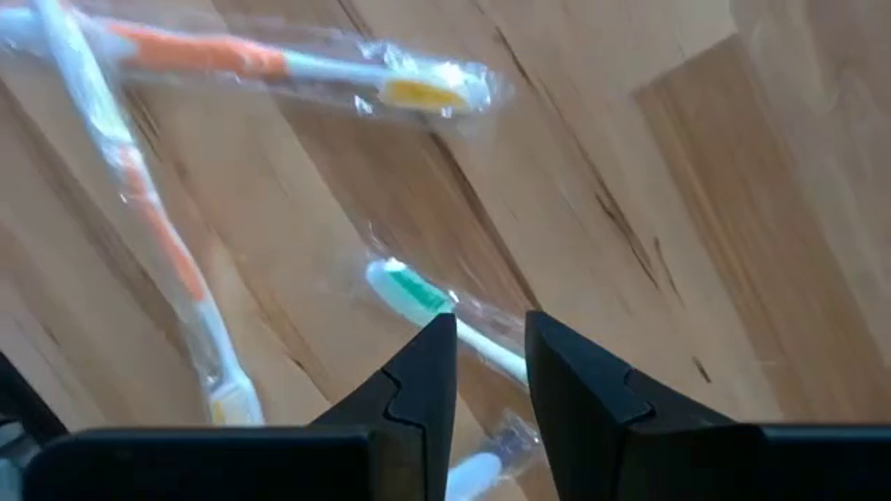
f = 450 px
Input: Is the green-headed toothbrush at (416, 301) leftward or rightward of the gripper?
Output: The answer is left.
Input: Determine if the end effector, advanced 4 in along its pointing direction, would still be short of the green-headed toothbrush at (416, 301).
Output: No
